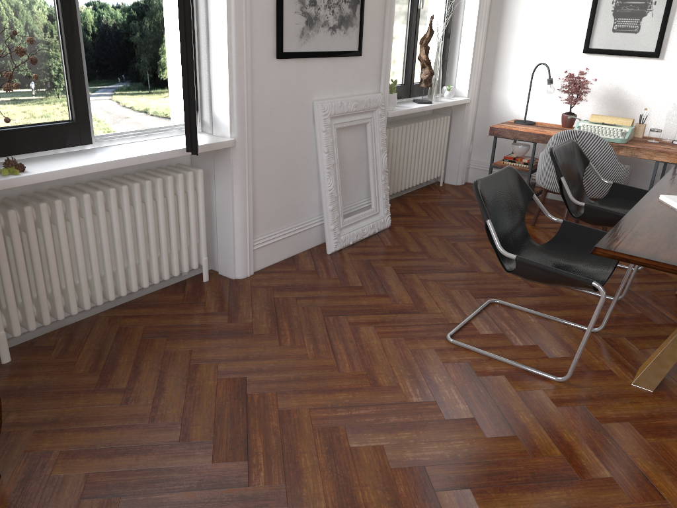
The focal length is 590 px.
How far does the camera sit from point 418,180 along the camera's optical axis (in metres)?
5.74

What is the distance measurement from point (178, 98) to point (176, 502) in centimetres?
247

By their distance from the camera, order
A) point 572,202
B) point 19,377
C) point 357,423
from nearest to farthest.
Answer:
point 357,423 → point 19,377 → point 572,202

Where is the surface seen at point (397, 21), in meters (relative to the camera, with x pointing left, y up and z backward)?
(-0.50, 2.09, -5.00)

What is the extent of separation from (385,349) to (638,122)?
374cm

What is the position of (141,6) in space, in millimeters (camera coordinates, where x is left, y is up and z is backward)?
(2148, 2835, -6381)

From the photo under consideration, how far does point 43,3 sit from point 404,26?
10.7 ft

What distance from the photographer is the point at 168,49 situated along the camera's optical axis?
3.54 m

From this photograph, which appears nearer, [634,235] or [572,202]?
[634,235]

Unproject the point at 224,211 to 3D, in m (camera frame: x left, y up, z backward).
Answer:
(0.71, 0.34, -3.64)

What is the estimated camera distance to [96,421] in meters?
2.42

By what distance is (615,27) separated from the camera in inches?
203

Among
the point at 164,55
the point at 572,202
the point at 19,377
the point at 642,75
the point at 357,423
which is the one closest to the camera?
the point at 357,423

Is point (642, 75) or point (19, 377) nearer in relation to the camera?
point (19, 377)

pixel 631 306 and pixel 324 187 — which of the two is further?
pixel 324 187

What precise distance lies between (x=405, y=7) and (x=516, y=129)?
4.68ft

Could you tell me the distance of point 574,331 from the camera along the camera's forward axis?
3.32 meters

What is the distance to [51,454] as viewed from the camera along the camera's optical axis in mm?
2230

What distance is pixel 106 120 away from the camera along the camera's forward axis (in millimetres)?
6398

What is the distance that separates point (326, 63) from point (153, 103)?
11.8 feet

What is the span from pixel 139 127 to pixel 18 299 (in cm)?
439

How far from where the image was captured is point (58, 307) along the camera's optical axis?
2.93 meters

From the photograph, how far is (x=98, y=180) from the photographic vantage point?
10.6 ft
